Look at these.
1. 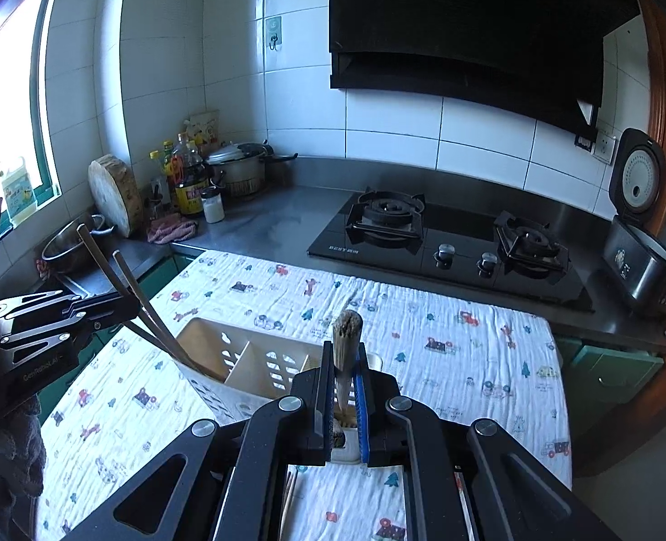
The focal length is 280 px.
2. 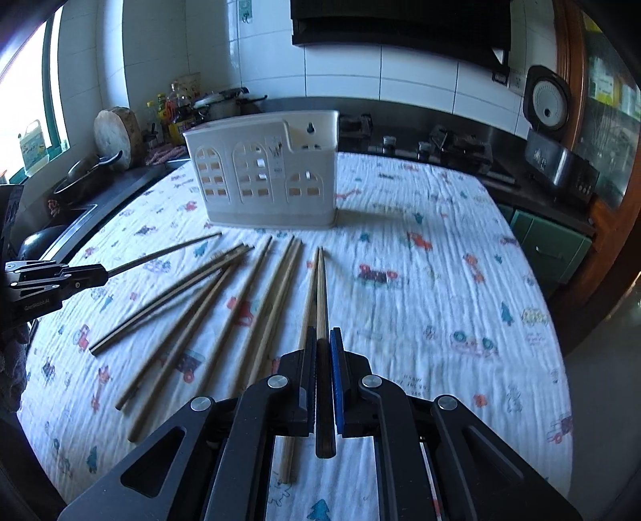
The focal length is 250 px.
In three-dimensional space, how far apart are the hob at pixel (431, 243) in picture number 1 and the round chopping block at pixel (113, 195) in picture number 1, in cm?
about 94.9 cm
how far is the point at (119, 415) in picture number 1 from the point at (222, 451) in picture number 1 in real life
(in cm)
about 40.5 cm
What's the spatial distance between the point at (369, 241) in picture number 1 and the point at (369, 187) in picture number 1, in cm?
about 36.2 cm
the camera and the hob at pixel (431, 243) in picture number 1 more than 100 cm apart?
nope
